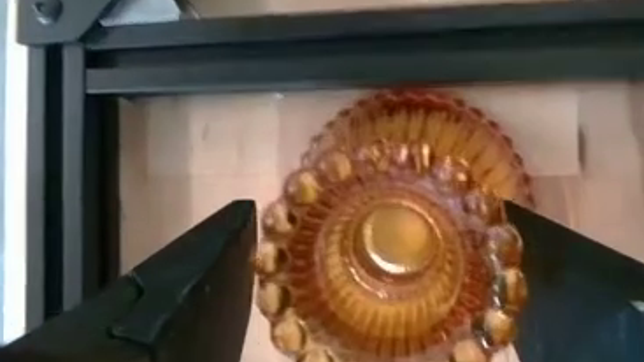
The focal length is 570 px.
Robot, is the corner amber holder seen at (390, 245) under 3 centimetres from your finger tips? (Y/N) Y.
